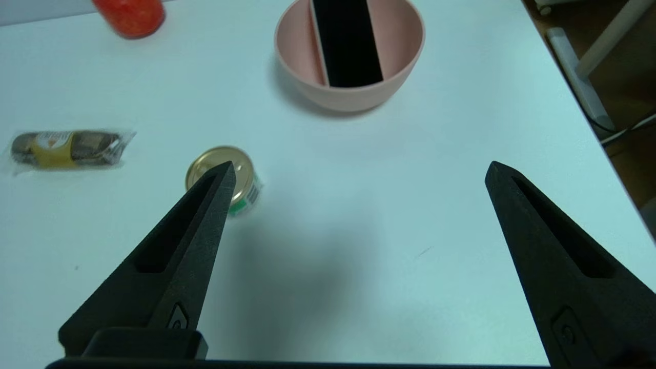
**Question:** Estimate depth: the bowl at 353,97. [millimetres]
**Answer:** Roughly 317 millimetres.

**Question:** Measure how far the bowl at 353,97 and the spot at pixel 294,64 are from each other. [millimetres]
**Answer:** Roughly 93 millimetres.

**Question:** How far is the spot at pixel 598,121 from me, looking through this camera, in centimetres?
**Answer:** About 121.7 centimetres from the camera.

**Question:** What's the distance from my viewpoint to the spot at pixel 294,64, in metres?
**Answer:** It's 0.367 metres away.

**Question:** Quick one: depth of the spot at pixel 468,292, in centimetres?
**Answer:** Roughly 29.2 centimetres from the viewpoint.

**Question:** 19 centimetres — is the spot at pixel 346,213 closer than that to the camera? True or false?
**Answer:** False.

